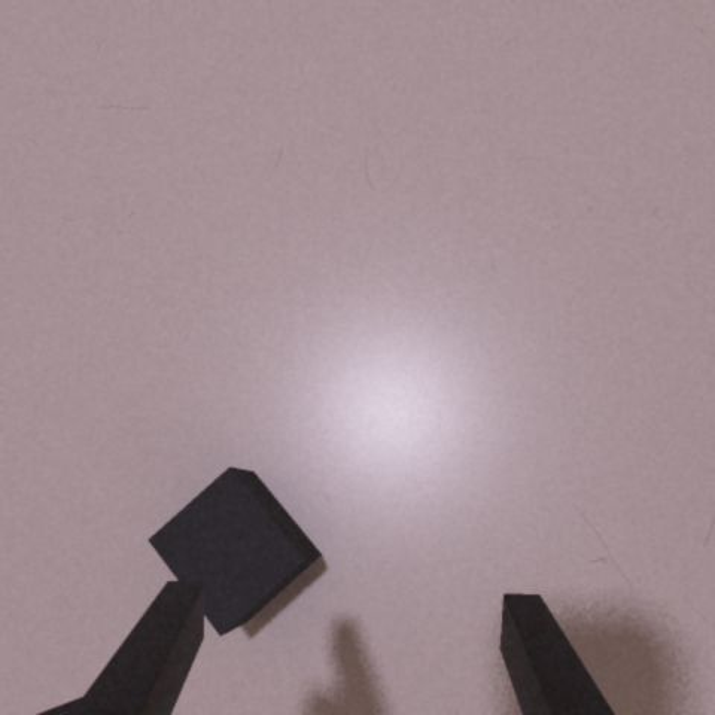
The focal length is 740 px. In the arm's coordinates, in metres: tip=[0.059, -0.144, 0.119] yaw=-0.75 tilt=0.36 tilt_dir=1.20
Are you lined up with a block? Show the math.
Block: pixel (234, 547)
Where the gripper would land: (403, 567)
Error right in the image ≈ -0.052 m
Error up in the image ≈ 0.006 m
Image right, in the arm's axes = (cos(yaw), sin(yaw)) = (cos(-0.75), sin(-0.75)) = (0.732, -0.682)
Image up, in the arm's axes = (-sin(yaw), cos(yaw)) = (0.682, 0.732)
Move = error right · image right + error up · image up = -0.052 · (0.732, -0.682) + 0.006 · (0.682, 0.732) = (-0.034, 0.040) m
Goal = tip + move = (0.059, -0.144) + (-0.034, 0.040) = (0.025, -0.104) m
Length of the move = √((-0.034)² + 0.040²) = 0.052 m
Lined up (within 0.02 m)? 0.052 ≥ 0.02, so no
